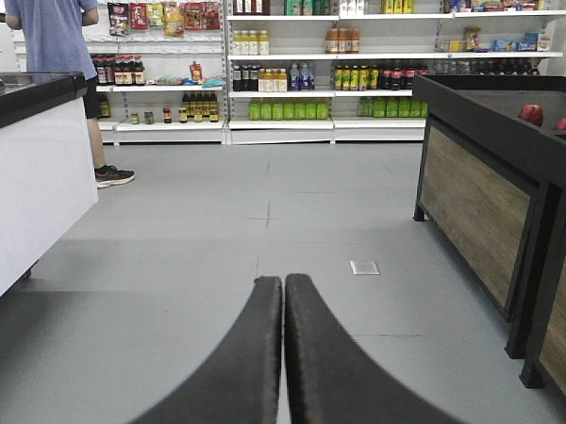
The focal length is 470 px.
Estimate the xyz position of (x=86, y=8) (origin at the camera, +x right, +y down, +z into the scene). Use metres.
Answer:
(-1.167, -1.209, 2.732)

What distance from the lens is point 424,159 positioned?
2.378 m

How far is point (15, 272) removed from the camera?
136.4cm

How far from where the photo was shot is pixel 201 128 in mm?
3994

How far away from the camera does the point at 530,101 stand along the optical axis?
6.560ft

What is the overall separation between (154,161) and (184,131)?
1.727ft

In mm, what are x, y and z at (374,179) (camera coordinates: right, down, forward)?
(619, -223, 3182)

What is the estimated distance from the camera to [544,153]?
116.9 centimetres

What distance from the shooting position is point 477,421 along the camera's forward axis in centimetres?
131.9

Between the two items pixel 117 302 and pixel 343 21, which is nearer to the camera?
pixel 117 302

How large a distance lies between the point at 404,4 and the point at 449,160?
2293 millimetres

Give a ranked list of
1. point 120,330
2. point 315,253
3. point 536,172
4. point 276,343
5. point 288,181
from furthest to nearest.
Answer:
point 288,181 > point 315,253 > point 120,330 > point 536,172 > point 276,343

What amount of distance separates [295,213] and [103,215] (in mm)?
1086

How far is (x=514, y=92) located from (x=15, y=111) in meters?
2.081

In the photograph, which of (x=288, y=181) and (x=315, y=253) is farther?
(x=288, y=181)

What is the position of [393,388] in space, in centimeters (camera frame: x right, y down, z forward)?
(1.7, 2.7, 7.4)

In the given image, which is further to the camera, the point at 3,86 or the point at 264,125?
the point at 264,125

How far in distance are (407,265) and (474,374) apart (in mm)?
679

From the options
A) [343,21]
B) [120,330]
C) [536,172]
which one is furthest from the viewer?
[343,21]

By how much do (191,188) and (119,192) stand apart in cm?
44.9

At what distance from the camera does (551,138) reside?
1.129 meters

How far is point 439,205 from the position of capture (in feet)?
7.163

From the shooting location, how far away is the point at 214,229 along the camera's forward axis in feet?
7.626
